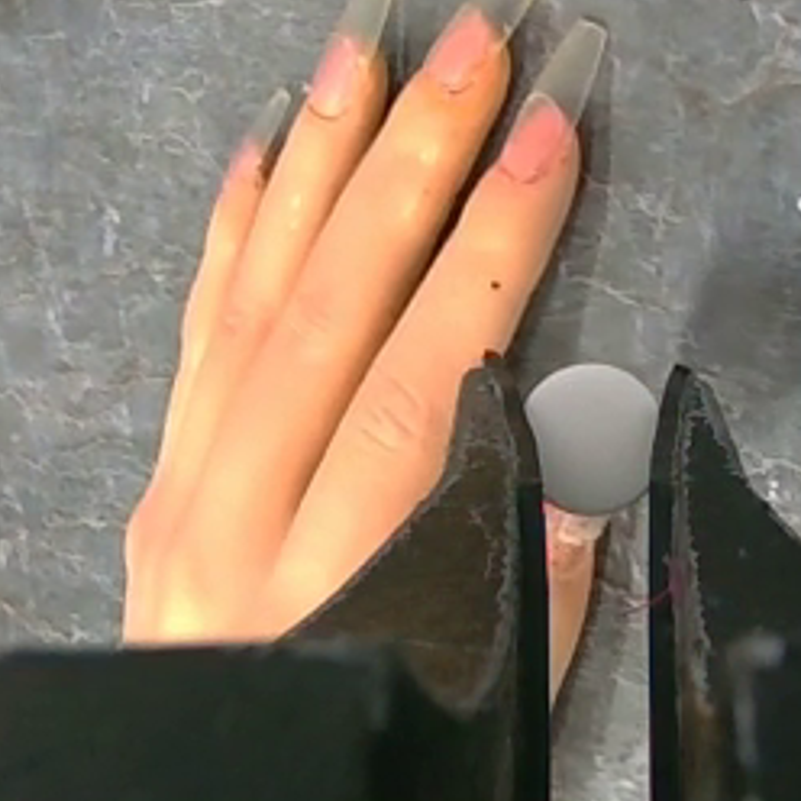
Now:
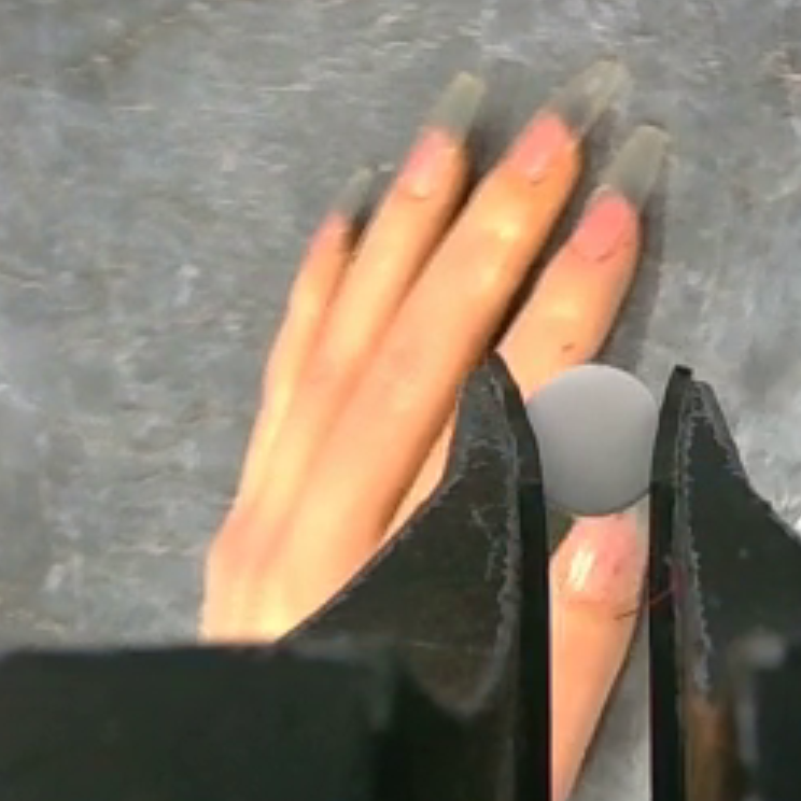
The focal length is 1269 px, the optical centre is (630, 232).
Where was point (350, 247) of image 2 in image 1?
[264, 179]
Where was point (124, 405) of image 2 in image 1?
[57, 366]
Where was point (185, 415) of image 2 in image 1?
[117, 375]
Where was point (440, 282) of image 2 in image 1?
[355, 214]
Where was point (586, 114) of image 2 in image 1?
[513, 10]
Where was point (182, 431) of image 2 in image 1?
[115, 393]
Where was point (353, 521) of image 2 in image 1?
[265, 484]
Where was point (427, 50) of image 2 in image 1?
out of view
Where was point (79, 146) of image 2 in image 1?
out of view
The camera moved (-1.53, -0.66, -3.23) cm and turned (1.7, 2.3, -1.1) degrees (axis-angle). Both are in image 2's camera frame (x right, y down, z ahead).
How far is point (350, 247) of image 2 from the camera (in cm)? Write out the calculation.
Match in image 1: (264, 179)
Lens distortion: small
Without the rotation = (264, 179) rotated by (-1.7, -2.3, 1.1) degrees = (209, 209)
Disparity in x = 209 - 350 = -141 px
Pixels from centre = 209 - 630 = -421 px
Depth = (focal length · move right - pixels from centre · move ahead) / disparity = (1269 · (-1.53) - (-421) · (-3.23)) / (-141) = (-1941.57 - 1359.83) / (-141) = -3301.4 / (-141) = 23.4 cm
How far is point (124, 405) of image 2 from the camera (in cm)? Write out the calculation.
Match in image 1: (57, 366)
Lens distortion: small
Without the rotation = (57, 366) rotated by (-1.7, -2.3, 1.1) degrees = (-11, 395)
Disparity in x = -11 - 124 = -135 px
Pixels from centre = -11 - 630 = -641 px
Depth = (focal length · move right - pixels from centre · move ahead) / disparity = (1269 · (-1.53) - (-641) · (-3.23)) / (-135) = (-1941.57 - 2070.43) / (-135) = -4012 / (-135) = 29.7 cm
